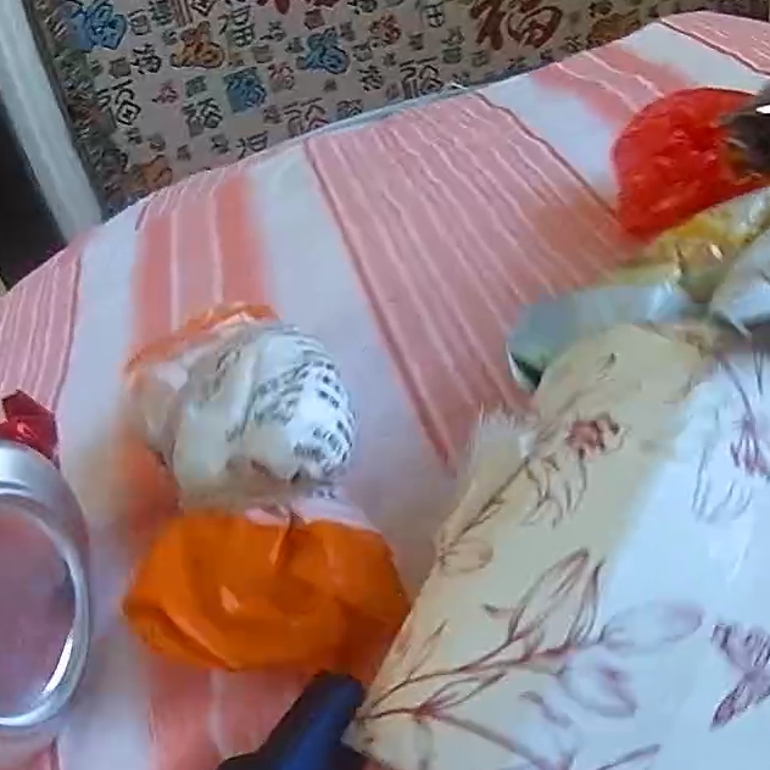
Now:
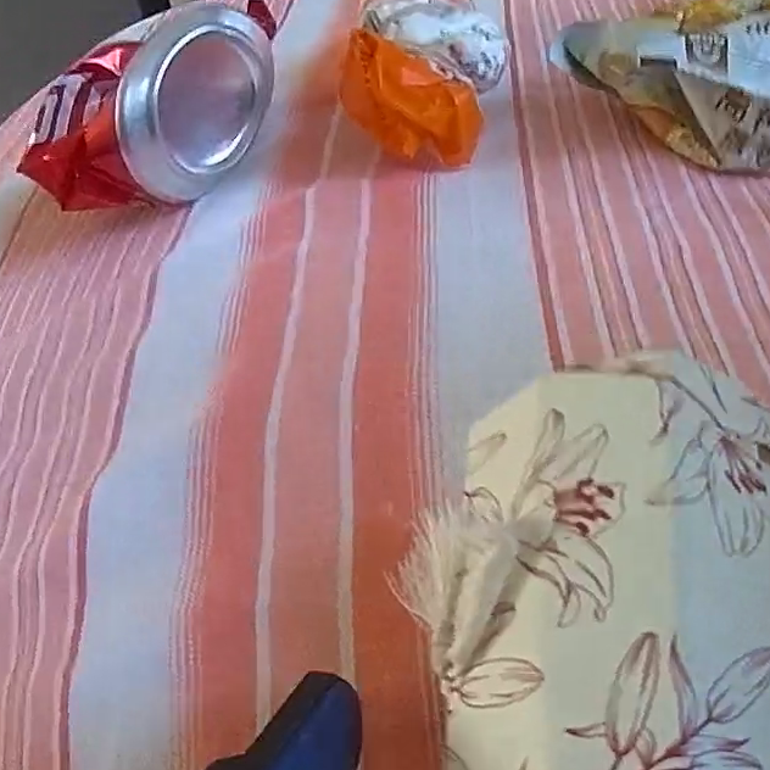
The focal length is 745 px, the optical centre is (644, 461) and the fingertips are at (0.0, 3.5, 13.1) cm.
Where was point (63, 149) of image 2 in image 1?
out of view
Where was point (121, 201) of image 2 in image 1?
out of view
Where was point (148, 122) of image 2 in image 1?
out of view
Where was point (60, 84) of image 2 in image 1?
out of view
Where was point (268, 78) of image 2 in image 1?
[73, 528]
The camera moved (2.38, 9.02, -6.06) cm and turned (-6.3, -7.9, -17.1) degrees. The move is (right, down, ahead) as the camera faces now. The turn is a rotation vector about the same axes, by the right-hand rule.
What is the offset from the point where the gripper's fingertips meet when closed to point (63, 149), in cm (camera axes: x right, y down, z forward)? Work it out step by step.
Match in image 1: out of view, so can't triangulate
Estimated depth ≈ 15.1 cm
Right of the camera ≈ -16.6 cm
Down from the camera ≈ -9.0 cm
From the fingertips = (right, down, depth) − fingertips = (-16.6, -9.0, 15.1) − (0.0, 3.5, 13.1) = (-16.6, -12.5, 2.0) cm
Is that point where the fingertips would close? no
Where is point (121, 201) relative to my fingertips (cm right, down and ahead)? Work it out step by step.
Match in image 1: out of view, so can't triangulate
Estimated depth ≈ 17.5 cm
Right of the camera ≈ -15.9 cm
Down from the camera ≈ -7.9 cm
From the fingertips = (right, down, depth) − fingertips = (-15.9, -7.9, 17.5) − (0.0, 3.5, 13.1) = (-15.9, -11.4, 4.4) cm
Is that point where the fingertips would close? no
